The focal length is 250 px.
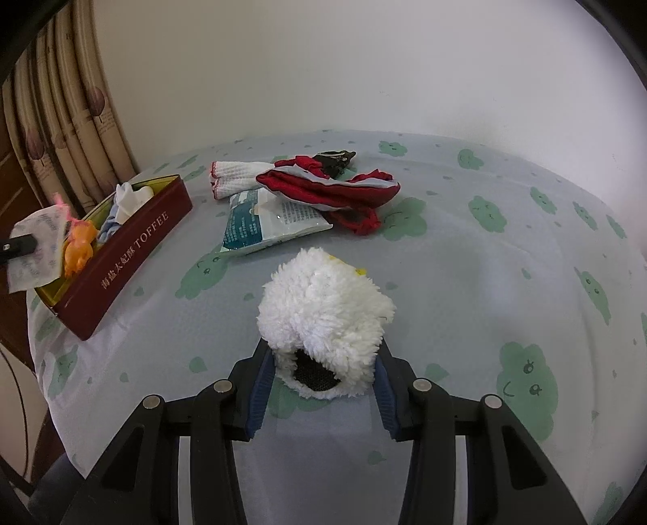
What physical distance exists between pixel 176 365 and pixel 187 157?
594mm

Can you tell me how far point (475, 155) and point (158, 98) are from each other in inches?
32.23

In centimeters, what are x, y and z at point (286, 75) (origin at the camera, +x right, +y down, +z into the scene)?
(-6.9, -39.2, 37.3)

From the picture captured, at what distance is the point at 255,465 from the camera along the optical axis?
0.095 m

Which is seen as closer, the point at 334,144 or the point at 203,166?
the point at 334,144

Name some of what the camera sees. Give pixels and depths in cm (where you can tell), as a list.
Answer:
- red-trimmed white sock (235, 174): 25.8 cm
- pouch (32, 250)
- teal tissue pack (267, 222): 19.5 cm

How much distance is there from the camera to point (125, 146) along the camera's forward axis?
666mm

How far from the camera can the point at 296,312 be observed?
4.03 inches

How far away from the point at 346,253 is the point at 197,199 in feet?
0.835

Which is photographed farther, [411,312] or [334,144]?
[334,144]

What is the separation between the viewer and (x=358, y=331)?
9.8cm

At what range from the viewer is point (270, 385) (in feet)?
0.324

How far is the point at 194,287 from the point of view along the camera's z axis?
0.189 metres

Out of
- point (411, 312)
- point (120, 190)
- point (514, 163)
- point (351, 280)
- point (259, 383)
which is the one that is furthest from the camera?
point (514, 163)

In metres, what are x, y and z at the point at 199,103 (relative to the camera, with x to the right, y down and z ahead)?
(-0.311, -0.437, 0.471)

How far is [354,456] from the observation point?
9.5 centimetres

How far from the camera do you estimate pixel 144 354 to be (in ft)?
0.479

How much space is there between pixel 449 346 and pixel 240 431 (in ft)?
0.393
